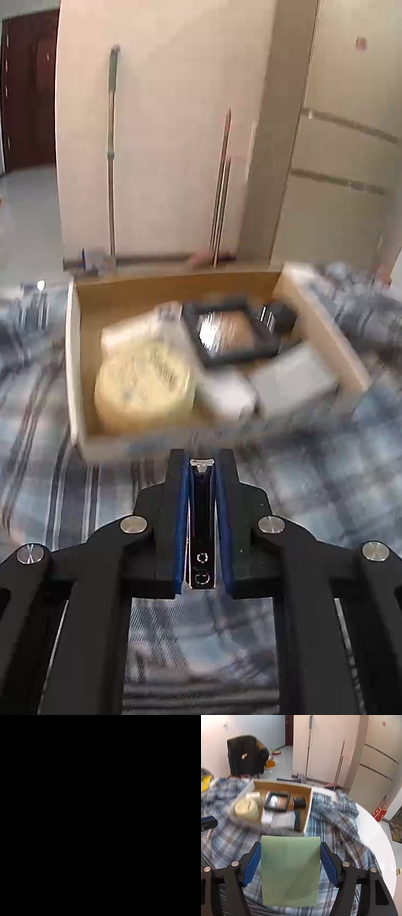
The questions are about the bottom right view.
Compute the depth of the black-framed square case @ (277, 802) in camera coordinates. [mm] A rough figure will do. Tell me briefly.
I'd say 315 mm.
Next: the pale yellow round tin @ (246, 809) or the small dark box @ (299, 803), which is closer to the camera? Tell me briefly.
That would be the pale yellow round tin.
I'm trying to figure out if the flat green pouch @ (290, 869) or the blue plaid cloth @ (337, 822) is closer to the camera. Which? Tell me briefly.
the flat green pouch
